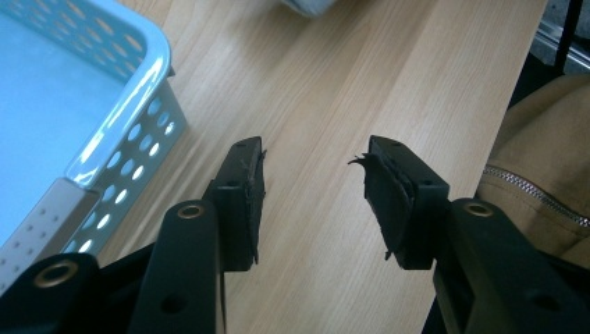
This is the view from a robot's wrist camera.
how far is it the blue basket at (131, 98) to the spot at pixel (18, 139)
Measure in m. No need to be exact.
0.13 m
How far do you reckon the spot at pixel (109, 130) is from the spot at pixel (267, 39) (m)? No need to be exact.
0.14 m
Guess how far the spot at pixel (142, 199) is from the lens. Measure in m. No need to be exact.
0.18 m
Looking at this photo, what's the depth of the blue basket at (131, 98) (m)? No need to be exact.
0.11 m
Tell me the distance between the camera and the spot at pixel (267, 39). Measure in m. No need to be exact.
0.21 m
